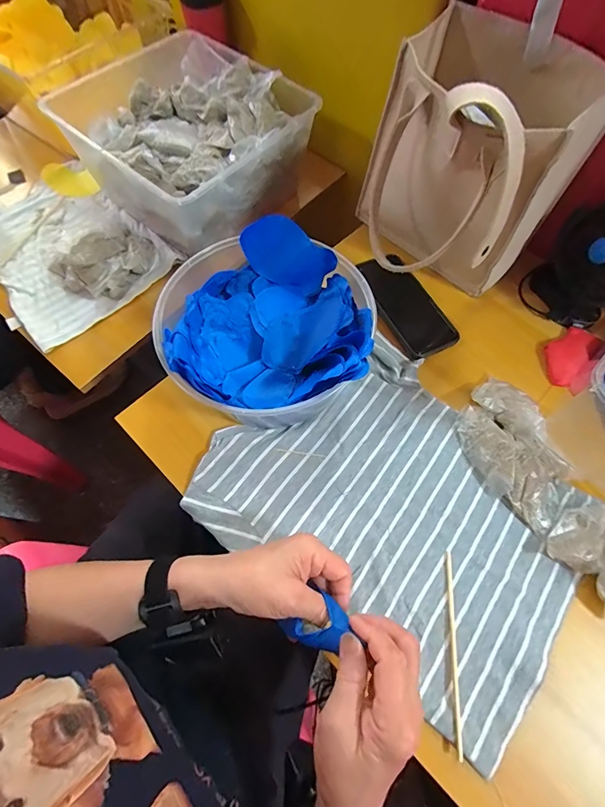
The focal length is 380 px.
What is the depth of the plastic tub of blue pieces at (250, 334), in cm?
43.0
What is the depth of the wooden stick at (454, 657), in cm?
36.0
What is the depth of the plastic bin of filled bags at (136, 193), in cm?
61.4
